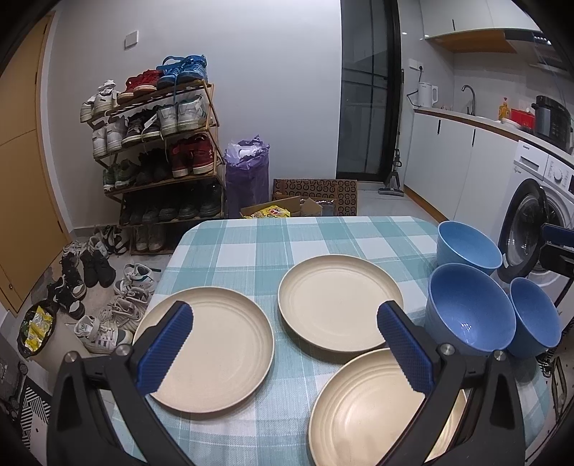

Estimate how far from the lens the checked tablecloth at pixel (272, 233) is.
50.4 centimetres.
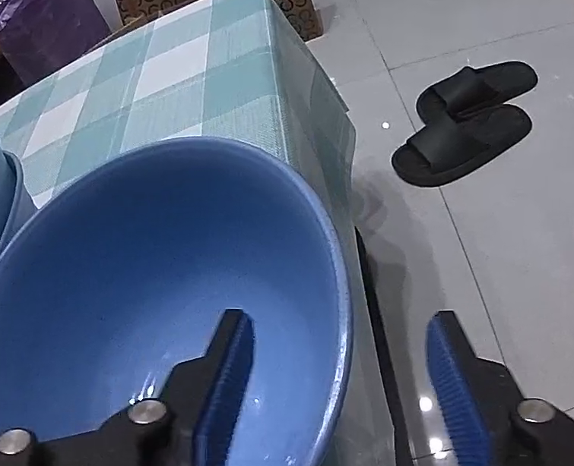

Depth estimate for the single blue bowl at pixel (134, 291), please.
23.0 centimetres.
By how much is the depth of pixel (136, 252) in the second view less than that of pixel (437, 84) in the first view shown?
107.5 centimetres.
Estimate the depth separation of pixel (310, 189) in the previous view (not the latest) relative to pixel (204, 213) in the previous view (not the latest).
20.1 centimetres.
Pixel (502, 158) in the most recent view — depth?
85.7 centimetres.
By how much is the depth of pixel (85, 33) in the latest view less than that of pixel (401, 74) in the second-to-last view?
17.7 centimetres.
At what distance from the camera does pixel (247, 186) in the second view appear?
19.0 centimetres.
